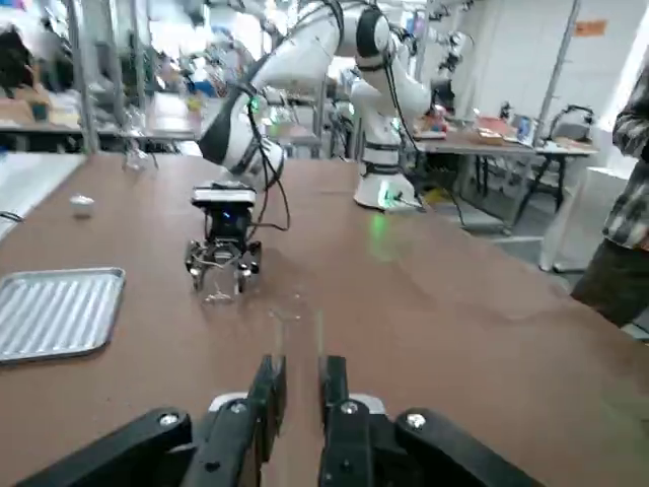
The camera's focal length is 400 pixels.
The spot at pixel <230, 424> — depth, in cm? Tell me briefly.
Seen from the camera, the spot at pixel <230, 424> lies at a depth of 10.1 centimetres.
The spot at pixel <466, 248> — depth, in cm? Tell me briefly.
Seen from the camera, the spot at pixel <466, 248> lies at a depth of 105.0 centimetres.
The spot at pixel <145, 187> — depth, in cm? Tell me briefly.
Seen from the camera, the spot at pixel <145, 187> lies at a depth of 127.0 centimetres.
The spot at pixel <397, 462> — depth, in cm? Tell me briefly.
Seen from the camera, the spot at pixel <397, 462> lies at a depth of 9.8 centimetres.
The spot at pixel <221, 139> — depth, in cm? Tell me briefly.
Seen from the camera, the spot at pixel <221, 139> lies at a depth of 73.4 centimetres.
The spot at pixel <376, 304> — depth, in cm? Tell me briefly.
Seen from the camera, the spot at pixel <376, 304> lies at a depth of 75.4 centimetres.
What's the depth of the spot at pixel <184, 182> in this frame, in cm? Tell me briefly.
Looking through the camera, the spot at pixel <184, 182> is about 136.7 centimetres away.
